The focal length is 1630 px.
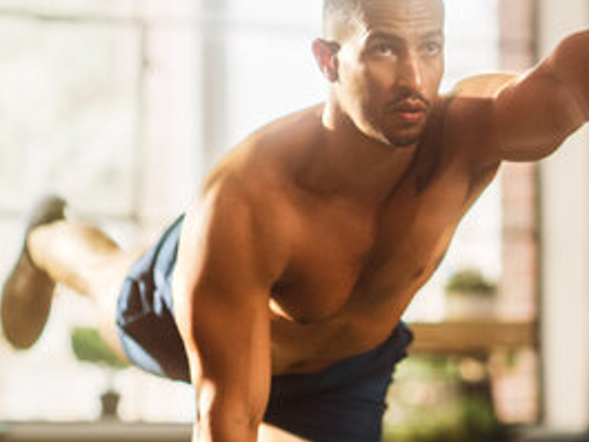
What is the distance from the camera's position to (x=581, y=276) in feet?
18.3

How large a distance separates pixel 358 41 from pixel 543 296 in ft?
12.0

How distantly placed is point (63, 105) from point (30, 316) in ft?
6.39

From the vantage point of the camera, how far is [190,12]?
543 cm

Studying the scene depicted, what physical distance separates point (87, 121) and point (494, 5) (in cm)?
153

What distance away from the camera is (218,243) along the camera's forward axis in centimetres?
230

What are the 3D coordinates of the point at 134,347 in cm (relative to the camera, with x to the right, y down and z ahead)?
(-30, 23, 302)

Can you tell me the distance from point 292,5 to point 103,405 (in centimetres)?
152

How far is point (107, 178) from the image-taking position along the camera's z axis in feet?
17.4

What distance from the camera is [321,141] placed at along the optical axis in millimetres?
2391

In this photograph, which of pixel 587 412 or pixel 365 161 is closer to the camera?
pixel 365 161

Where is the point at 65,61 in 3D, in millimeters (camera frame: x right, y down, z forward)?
(-737, -515, 5305)

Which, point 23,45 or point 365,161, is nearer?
point 365,161

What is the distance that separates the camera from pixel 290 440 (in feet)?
9.92

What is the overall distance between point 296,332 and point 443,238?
36cm

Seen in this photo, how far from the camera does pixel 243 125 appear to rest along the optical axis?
5407 millimetres

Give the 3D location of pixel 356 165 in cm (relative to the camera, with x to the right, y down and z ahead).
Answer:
(9, -8, 236)

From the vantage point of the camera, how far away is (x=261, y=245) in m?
2.33

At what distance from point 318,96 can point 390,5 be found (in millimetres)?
3422

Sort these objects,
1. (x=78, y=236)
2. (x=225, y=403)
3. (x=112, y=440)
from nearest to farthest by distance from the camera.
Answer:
(x=225, y=403) < (x=78, y=236) < (x=112, y=440)

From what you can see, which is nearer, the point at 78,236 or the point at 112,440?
the point at 78,236

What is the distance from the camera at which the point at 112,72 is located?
534 centimetres

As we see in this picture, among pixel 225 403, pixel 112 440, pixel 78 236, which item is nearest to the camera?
pixel 225 403
